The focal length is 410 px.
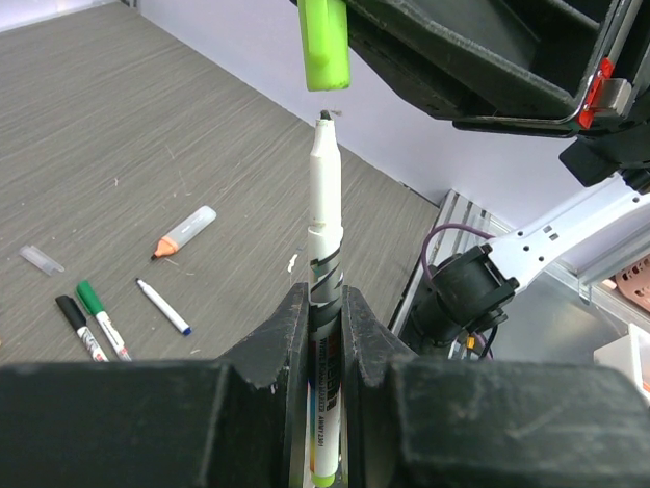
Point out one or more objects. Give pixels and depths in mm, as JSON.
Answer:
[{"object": "grey table", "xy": [151, 121], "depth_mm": 603}, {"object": "white black-tipped pen", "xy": [326, 204], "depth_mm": 108}, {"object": "lime-green plastic cap", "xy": [325, 43], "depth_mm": 95}]

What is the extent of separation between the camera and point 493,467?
0.097 feet

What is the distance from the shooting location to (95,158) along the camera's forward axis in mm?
529

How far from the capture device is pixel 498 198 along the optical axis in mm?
745

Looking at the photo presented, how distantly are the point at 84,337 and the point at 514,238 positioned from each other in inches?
17.79

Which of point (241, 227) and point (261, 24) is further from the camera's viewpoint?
point (261, 24)

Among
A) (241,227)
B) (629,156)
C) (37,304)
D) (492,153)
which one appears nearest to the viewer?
(629,156)

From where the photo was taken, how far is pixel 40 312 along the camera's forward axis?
399mm

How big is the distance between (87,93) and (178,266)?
12.63 inches

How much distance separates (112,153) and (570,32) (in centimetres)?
55.9

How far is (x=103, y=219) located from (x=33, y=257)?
0.09 m

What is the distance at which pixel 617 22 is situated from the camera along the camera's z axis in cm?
11.5

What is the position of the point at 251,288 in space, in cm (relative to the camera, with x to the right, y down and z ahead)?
(-9.0, 5.5, 49.8)

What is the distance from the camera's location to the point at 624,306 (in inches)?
29.61

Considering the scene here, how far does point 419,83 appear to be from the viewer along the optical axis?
0.413 feet

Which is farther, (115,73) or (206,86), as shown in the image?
(206,86)

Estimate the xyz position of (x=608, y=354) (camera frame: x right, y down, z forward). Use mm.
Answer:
(432, 168, 611)

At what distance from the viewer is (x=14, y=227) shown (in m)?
0.44
